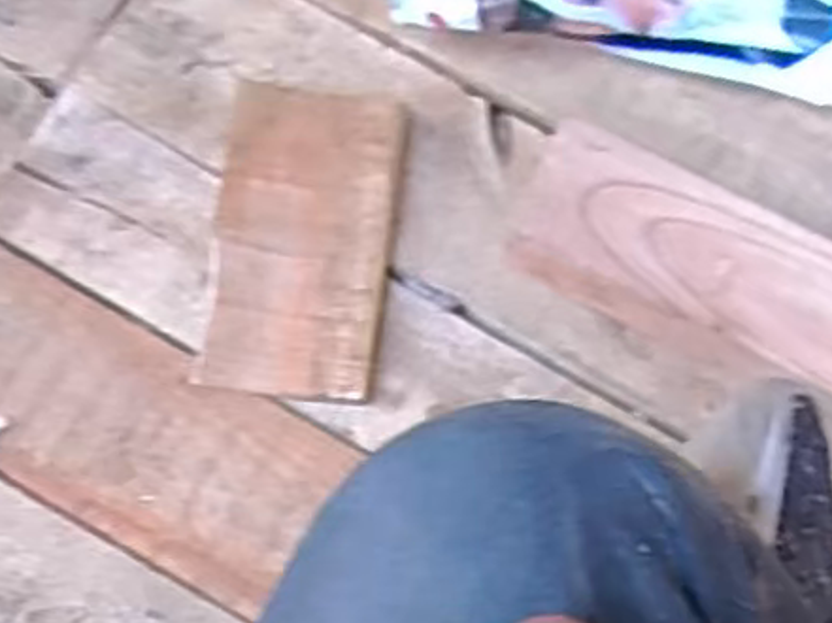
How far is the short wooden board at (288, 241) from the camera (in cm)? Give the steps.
Edges: (318, 89), (278, 397)
Physical size ≈ 13.3 cm
Apparent size = √((318 - 278)² + (397 - 89)²) = 311 px
Focal length ≈ 1200 px
Depth = focal length · physical size / apparent size = 1200 · 13.3 / 311 = 51.3 cm
